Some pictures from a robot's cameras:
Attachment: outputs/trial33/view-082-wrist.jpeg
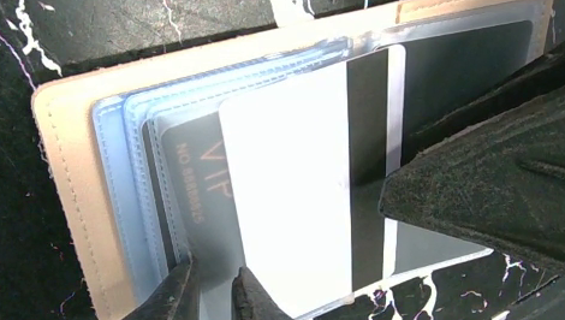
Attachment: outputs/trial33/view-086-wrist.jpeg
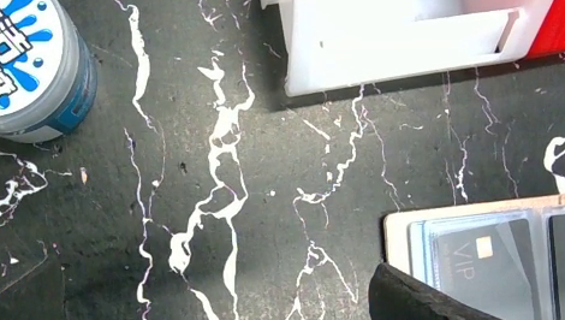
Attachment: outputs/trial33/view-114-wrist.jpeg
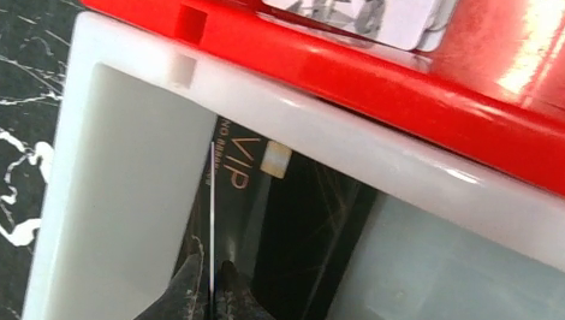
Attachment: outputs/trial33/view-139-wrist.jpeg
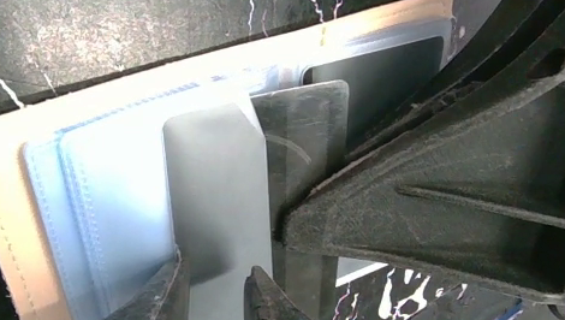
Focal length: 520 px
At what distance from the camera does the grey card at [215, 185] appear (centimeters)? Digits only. 14.0
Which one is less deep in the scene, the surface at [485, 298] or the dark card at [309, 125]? dark card at [309, 125]
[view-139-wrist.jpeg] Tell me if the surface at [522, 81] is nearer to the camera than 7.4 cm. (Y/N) N
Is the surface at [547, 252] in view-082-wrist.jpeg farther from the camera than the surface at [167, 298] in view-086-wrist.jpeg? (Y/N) N
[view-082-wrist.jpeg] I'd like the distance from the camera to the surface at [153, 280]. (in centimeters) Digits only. 14.4
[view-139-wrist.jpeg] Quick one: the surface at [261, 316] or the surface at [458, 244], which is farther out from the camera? surface at [458, 244]
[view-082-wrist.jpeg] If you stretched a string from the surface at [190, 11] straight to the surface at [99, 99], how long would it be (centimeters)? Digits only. 3.0
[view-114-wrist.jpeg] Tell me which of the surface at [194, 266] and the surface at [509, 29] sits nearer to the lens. surface at [194, 266]
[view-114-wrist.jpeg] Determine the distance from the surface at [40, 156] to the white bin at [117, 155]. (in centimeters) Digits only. 13.3
